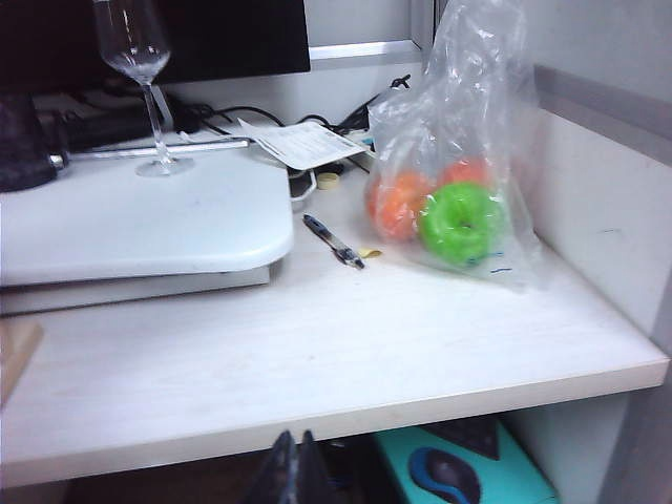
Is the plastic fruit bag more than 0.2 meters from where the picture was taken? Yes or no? yes
